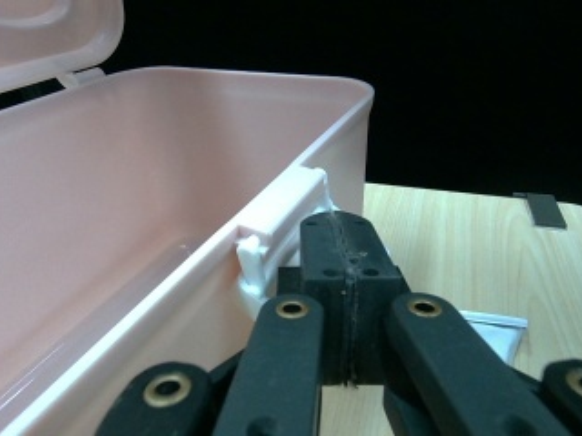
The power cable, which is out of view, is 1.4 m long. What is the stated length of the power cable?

1.4 m

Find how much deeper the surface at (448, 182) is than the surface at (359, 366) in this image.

roughly 739 mm

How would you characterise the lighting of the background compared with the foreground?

Dark background, well-lit foreground.

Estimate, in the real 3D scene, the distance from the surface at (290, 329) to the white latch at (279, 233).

roughly 28 mm

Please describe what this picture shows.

The picture shows a black robotic gripper at the white latch of an open, pale pink plastic container, with a light wood-grain surface and a dark background beyond.

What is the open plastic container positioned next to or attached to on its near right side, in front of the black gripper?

A white clip-like piece is attached to the rim of the container, next to the gripper.

